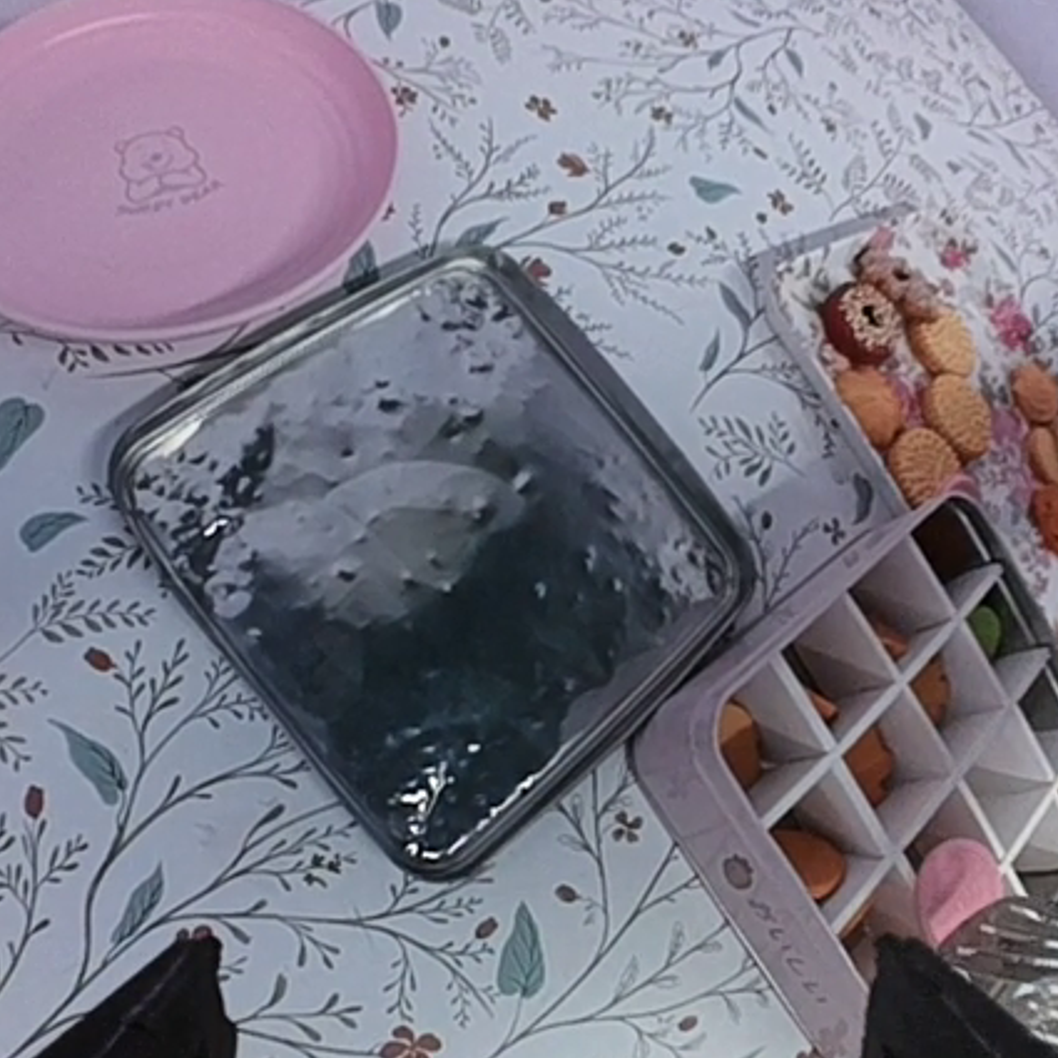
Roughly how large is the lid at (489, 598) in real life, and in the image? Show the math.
Actual size ≈ 19.2 cm
Opposite edges: (279, 336), (609, 748)
Apparent size = √((609 − 279)² + (748 − 336)²) = 528 px
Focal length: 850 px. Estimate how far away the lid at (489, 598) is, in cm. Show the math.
Depth = focal length × actual size / apparent size = 850 × 19.2 / 528 = 30.9 cm
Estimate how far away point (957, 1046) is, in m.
0.068
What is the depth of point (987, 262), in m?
0.499
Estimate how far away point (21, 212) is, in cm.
26.6
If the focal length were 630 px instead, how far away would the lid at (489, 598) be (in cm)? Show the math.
Depth = focal length × actual size / apparent size = 630 × 19.2 / 528 = 22.9 cm
